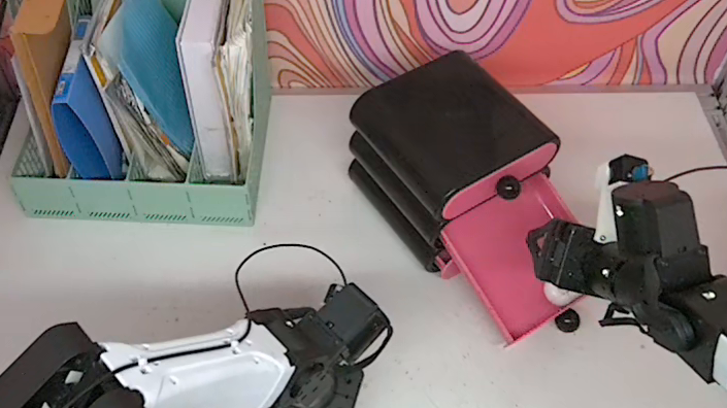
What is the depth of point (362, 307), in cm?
72.5
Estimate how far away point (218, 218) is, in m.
1.06
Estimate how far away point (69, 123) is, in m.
0.93
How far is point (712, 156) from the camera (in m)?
1.17
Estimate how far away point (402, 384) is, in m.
0.92
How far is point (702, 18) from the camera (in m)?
1.16
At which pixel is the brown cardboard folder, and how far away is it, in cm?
(42, 32), 82.1 cm
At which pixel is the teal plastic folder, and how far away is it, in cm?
(140, 27), 94.7 cm
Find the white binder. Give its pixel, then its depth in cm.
(198, 47), 91.6 cm
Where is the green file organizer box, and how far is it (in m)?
(231, 201), 1.026 m
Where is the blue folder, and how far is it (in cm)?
(90, 137), 95.3 cm
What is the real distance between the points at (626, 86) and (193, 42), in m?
0.75
